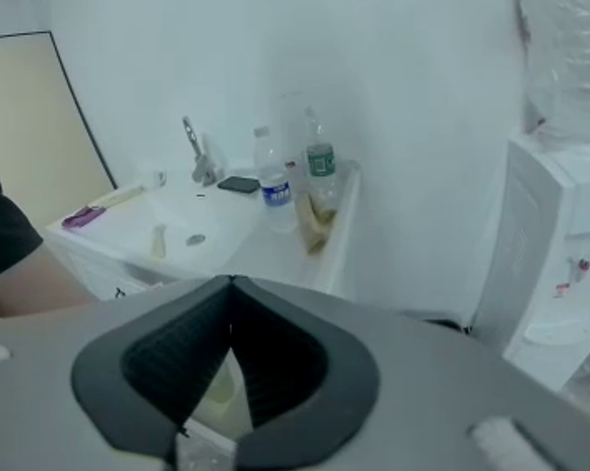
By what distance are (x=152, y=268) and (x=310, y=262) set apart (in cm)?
31.2

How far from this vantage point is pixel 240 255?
0.530 meters

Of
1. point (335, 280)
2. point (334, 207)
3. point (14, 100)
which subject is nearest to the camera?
point (335, 280)

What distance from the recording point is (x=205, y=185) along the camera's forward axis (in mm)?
842

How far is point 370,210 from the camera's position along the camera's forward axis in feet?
2.598

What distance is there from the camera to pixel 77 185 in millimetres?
1024

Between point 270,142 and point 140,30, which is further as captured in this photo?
point 140,30

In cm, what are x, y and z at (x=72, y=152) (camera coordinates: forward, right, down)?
(96.7, -117.9, -37.1)

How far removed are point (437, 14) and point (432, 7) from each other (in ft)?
0.064

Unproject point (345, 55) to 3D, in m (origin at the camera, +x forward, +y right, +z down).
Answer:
(0.536, 0.151, -0.440)

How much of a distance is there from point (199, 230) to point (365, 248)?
0.564 meters

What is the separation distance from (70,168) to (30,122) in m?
0.333

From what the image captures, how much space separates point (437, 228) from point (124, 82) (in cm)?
130.6

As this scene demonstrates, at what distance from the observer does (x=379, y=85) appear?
0.564 m

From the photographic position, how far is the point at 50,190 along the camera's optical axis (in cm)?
90.5

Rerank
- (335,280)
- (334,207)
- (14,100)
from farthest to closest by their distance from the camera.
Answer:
1. (14,100)
2. (334,207)
3. (335,280)

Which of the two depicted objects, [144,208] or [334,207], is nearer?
[334,207]

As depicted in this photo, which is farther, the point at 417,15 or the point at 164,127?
the point at 164,127

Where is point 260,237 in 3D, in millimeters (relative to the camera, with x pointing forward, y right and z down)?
(566, -74, 5)

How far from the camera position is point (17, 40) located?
536 mm

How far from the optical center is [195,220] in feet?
2.707

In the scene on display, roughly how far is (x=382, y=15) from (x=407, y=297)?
0.907 metres

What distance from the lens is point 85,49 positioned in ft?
2.325
